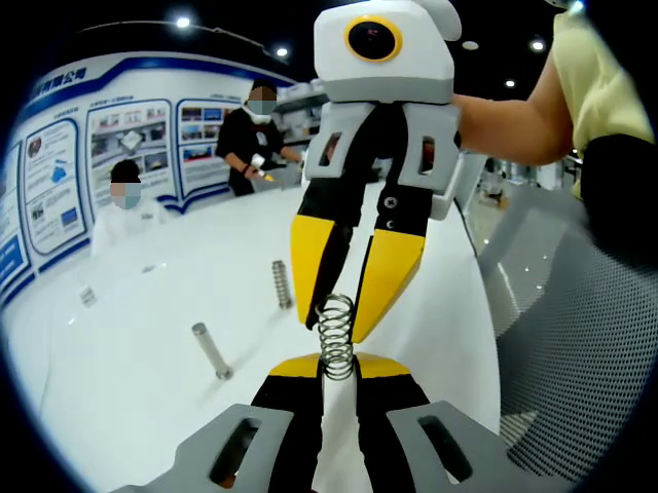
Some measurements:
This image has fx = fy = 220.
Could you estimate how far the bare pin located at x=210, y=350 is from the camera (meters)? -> Depth: 0.138m.
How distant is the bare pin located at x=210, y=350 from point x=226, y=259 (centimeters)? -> I get 27.8cm.
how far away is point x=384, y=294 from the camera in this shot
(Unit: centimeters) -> That's 7.9cm.
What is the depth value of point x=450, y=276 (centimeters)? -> I'd estimate 29.2cm.
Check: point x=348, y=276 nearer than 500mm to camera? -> Yes
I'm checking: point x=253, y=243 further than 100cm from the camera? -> No
